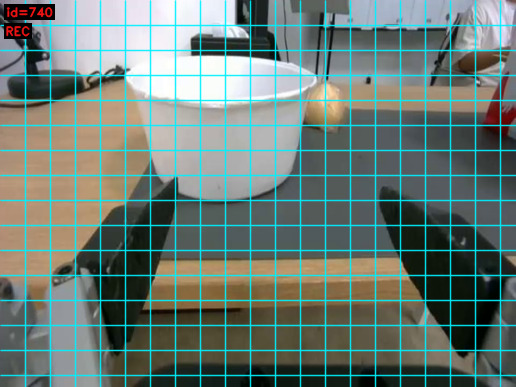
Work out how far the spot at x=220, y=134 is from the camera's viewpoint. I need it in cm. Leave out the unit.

24

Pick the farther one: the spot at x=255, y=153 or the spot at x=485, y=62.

spot at x=485, y=62

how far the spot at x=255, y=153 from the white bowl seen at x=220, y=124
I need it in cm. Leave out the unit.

4

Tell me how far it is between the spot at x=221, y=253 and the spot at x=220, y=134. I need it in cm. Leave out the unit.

8

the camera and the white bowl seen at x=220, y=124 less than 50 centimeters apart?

Yes.

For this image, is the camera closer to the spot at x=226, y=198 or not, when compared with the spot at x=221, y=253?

No.

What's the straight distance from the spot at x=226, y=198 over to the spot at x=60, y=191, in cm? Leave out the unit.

20

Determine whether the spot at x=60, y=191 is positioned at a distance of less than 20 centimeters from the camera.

No.

